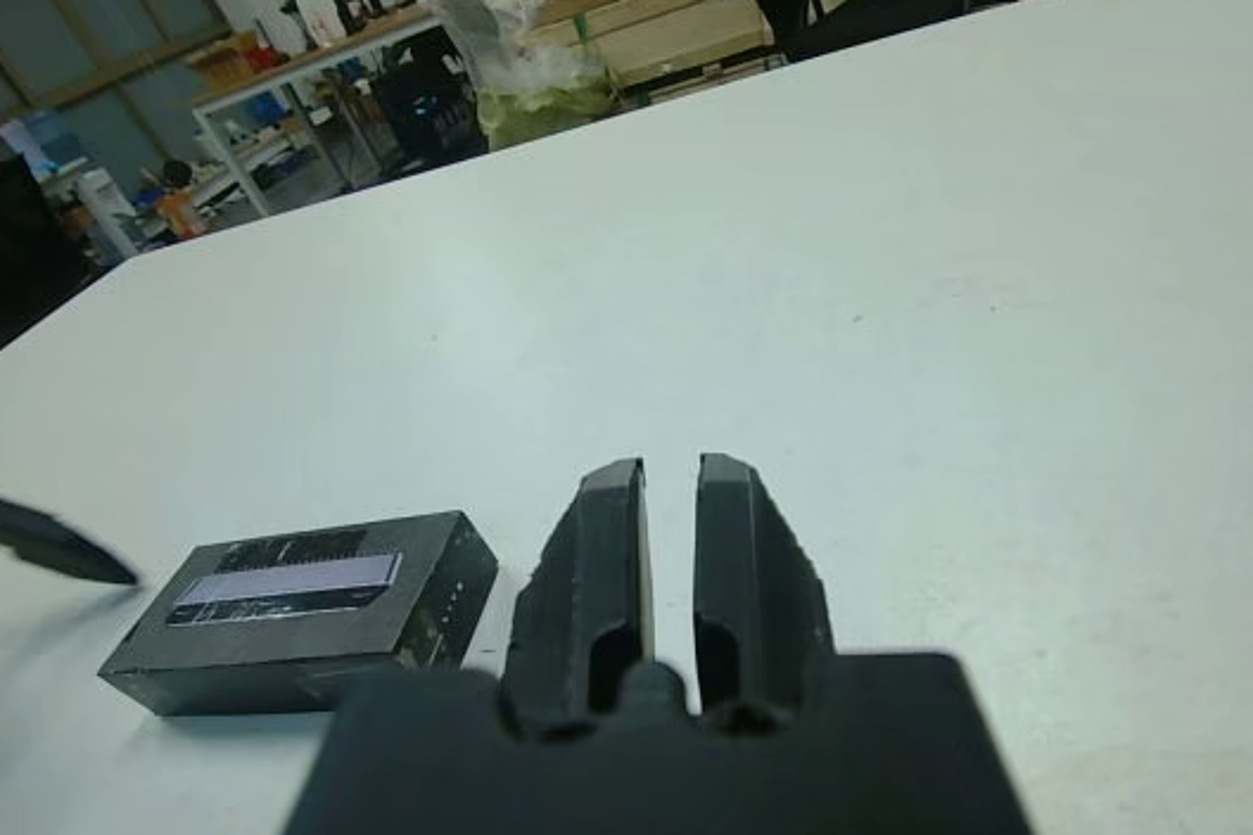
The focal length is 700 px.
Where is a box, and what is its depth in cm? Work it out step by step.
Position in the image: (271, 625)
Opposite edges: (116, 647), (485, 597)
Size in the image = √((485 - 116)² + (647 - 597)²) = 372 px
Actual size ≈ 12.2 cm
Distance = focal length × actual size / size in the image = 700 × 12.2 / 372 = 23.0 cm
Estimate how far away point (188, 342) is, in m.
0.526
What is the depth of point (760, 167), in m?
0.432
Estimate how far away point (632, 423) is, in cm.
27.5
